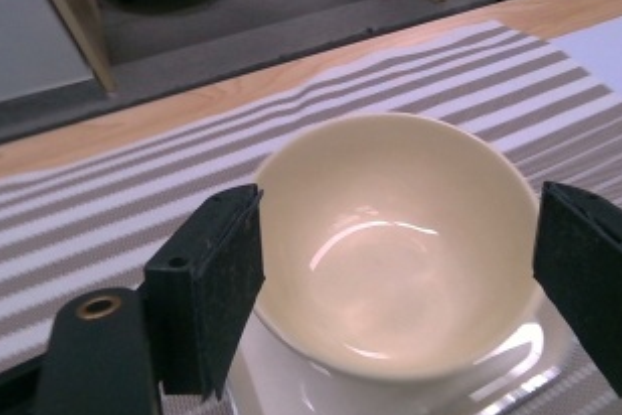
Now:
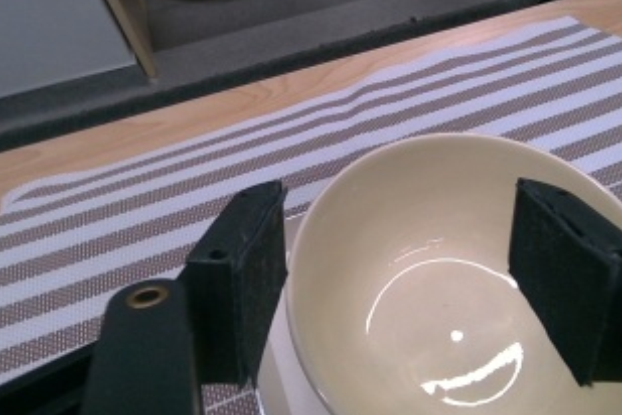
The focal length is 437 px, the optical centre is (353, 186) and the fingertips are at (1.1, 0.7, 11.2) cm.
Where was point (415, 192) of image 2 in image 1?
[347, 164]
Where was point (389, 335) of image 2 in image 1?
[328, 288]
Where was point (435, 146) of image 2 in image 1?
[368, 125]
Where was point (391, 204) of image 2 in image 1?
[326, 174]
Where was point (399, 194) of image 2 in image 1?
[332, 165]
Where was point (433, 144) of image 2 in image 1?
[366, 124]
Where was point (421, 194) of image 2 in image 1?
[352, 165]
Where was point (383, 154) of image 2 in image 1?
[318, 132]
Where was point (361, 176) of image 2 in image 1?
[297, 153]
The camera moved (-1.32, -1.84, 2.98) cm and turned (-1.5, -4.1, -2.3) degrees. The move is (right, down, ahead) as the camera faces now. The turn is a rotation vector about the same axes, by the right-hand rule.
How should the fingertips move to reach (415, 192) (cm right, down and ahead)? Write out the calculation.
Match in image 1: (347, 164)
Lens distortion: small
Corrected for the turn = (347, 164) rotated by (1.5, 4.1, 2.3) degrees = (379, 153)
Parallax in y = 153 − 192 = -39 px
Pixels from centre = 153 − 186 = -33 px
Depth = (focal length × move down − pixels from centre × move ahead) / parallax = (437 × (-1.84) − (-33) × 2.98) / (-39) = (-804.08 − (-98.34)) / (-39) = -705.74 / (-39) = 18.1 cm
Right of the camera = (x − centre x) × depth / focal length = (415 − 353) × 18.1 / 437 = 2.6 cm
Down from the camera = (y − centre y) × depth / focal length = (192 − 186) × 18.1 / 437 = 0.2 cm
Offset = (right, down, depth) − fingertips = (2.6, 0.2, 18.1) − (1.1, 0.7, 11.2) = (1.5, -0.5, 6.9) cm
Between the fingers? no
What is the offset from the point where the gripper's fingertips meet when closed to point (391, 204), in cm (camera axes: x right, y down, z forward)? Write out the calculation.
Match in image 1: (326, 174)
Lens distortion: small
Corrected for the turn = (326, 174) rotated by (1.5, 4.1, 2.3) degrees = (358, 162)
Parallax in y = 162 − 204 = -42 px
Pixels from centre = 162 − 186 = -24 px
Depth = (focal length × move down − pixels from centre × move ahead) / parallax = (437 × (-1.84) − (-24) × 2.98) / (-42) = (-804.08 − (-71.52)) / (-42) = -732.56 / (-42) = 17.4 cm
Right of the camera = (x − centre x) × depth / focal length = (391 − 353) × 17.4 / 437 = 1.5 cm
Down from the camera = (y − centre y) × depth / focal length = (204 − 186) × 17.4 / 437 = 0.7 cm
Offset = (right, down, depth) − fingertips = (1.5, 0.7, 17.4) − (1.1, 0.7, 11.2) = (0.4, 0.0, 6.2) cm
Between the fingers? no
